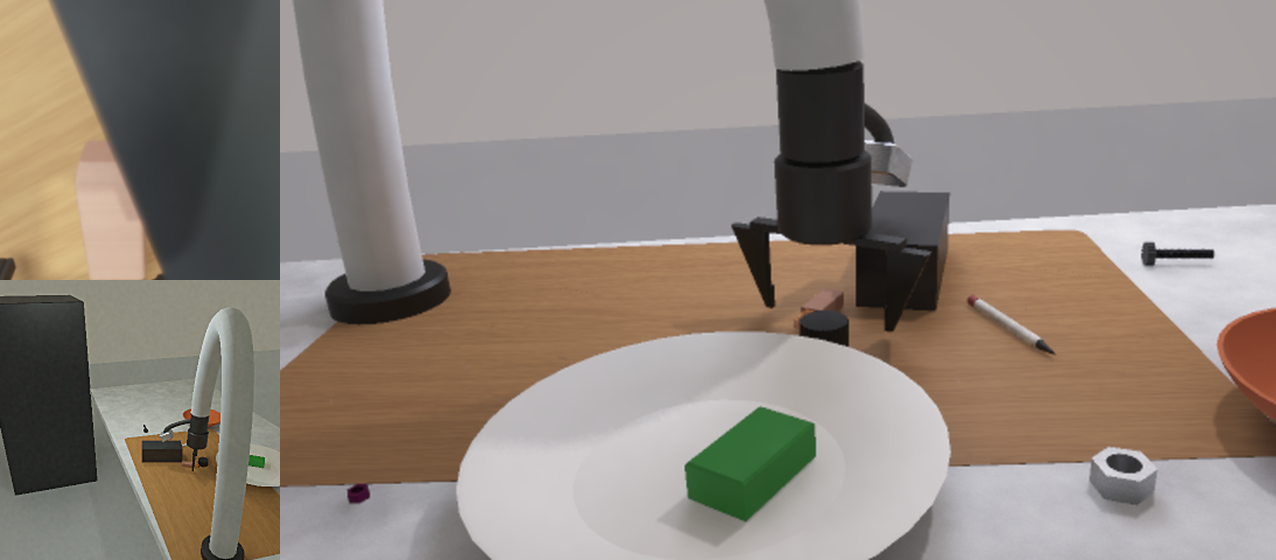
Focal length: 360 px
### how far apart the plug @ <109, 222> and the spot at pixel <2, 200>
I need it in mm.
36 mm

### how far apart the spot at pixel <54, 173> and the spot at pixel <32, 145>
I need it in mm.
10 mm

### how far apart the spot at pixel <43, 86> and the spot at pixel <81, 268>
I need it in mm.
65 mm

